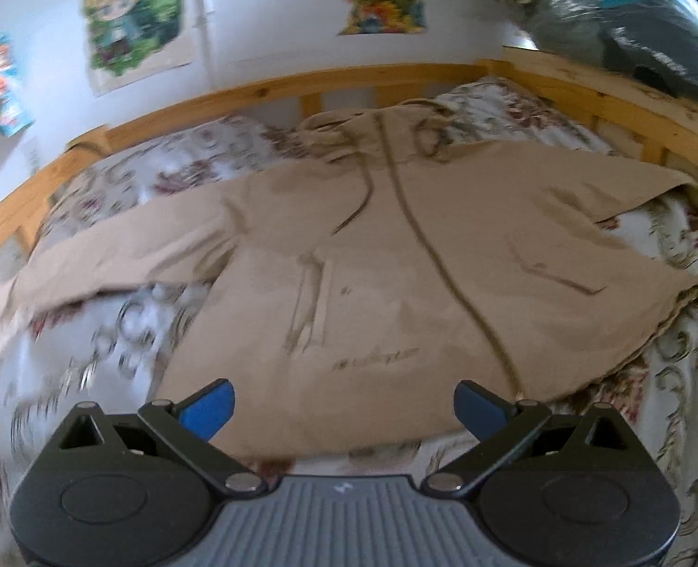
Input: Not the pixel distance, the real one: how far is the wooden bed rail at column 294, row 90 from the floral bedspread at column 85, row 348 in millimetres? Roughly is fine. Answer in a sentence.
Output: That's roughly 680 mm.
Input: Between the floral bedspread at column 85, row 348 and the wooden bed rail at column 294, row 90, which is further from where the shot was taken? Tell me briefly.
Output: The wooden bed rail, by depth.
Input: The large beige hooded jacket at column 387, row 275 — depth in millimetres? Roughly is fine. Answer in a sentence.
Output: That's 394 mm.
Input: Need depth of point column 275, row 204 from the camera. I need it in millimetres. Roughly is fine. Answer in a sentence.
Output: It's 539 mm away.
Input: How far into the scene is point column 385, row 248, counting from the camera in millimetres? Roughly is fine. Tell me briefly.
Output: About 441 mm from the camera.
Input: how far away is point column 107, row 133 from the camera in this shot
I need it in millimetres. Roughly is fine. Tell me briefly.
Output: 607 mm.
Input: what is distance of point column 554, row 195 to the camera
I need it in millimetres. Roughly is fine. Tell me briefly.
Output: 471 mm or so.
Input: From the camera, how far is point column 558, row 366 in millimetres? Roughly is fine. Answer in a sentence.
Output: It's about 253 mm away.
